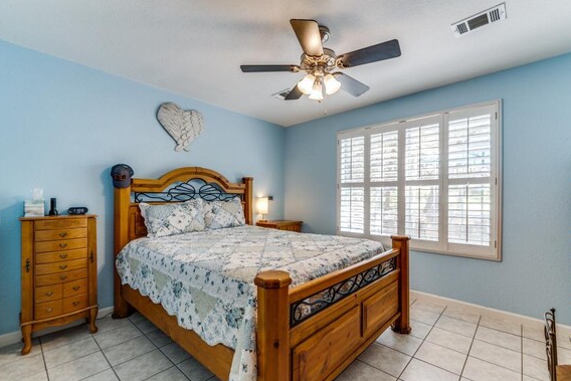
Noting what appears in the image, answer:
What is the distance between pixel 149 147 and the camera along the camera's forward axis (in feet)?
11.2

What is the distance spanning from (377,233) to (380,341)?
5.39 feet

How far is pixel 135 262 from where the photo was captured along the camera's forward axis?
104 inches

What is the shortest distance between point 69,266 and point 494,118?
4559 millimetres

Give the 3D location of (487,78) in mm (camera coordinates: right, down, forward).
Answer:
(2271, -1249, 2887)

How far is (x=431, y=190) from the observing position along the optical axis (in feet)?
10.5

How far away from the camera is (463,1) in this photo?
1.83 meters

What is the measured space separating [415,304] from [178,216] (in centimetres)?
312

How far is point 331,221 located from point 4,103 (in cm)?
401

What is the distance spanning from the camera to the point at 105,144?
3.06 m

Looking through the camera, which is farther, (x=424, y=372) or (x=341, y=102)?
(x=341, y=102)

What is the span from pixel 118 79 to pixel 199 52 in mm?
1260

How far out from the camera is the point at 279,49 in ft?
8.15

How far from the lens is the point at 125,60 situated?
283 centimetres

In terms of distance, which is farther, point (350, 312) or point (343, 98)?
point (343, 98)

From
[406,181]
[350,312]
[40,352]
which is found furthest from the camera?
[406,181]

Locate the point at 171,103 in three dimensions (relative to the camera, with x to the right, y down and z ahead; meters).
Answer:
(-1.50, -1.15, 3.57)

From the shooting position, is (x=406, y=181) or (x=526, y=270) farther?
(x=406, y=181)

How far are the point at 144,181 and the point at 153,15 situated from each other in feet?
5.96

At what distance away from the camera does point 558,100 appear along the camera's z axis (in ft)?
8.12

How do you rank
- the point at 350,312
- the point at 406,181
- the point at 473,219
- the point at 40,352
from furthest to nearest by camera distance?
the point at 406,181 → the point at 473,219 → the point at 40,352 → the point at 350,312

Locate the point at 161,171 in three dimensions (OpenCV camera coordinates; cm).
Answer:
(-162, -24, 351)

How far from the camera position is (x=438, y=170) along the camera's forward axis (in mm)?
3148
